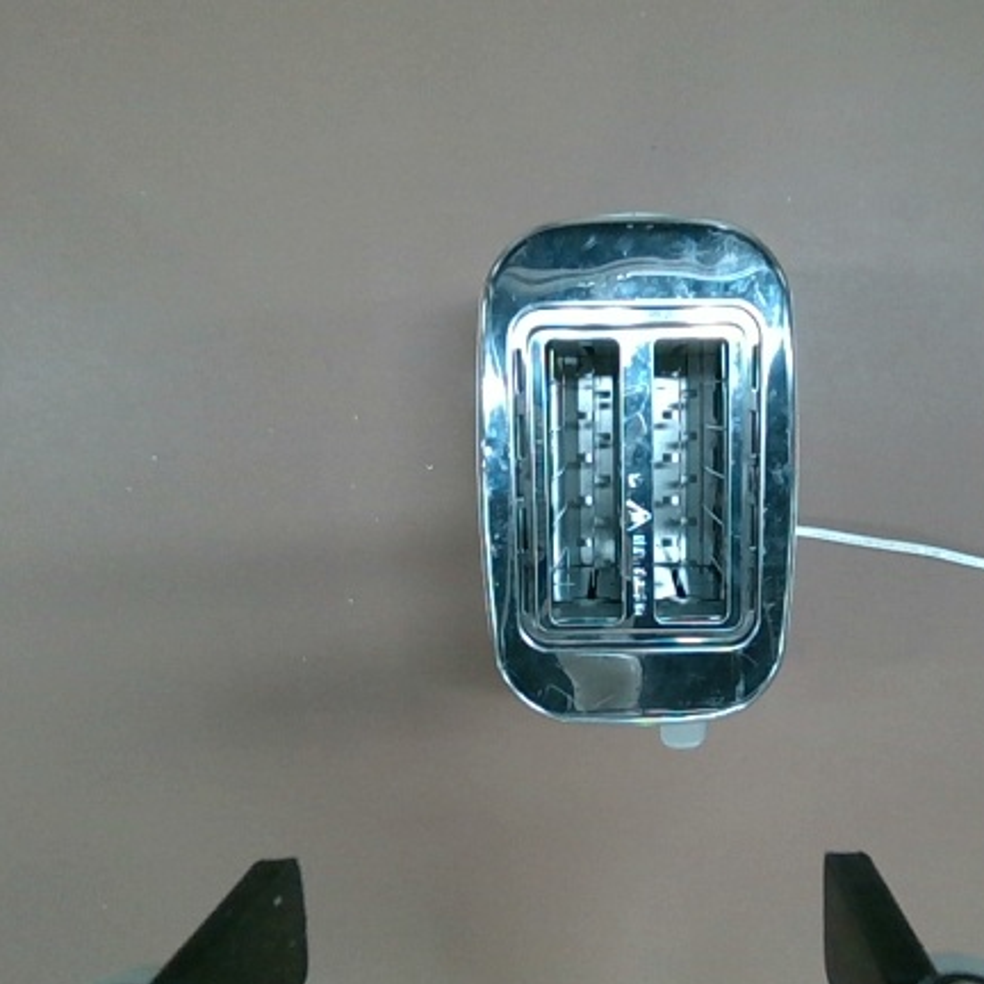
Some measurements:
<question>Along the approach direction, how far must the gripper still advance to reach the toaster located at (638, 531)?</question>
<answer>11.0 inches</answer>
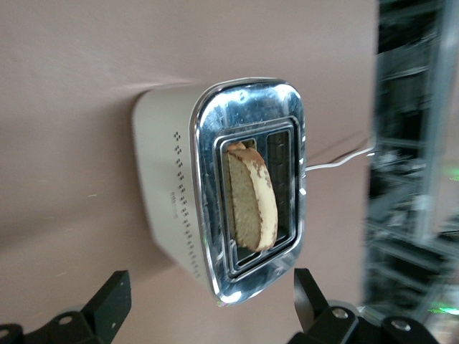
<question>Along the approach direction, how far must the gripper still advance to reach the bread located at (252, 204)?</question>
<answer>3.6 inches</answer>
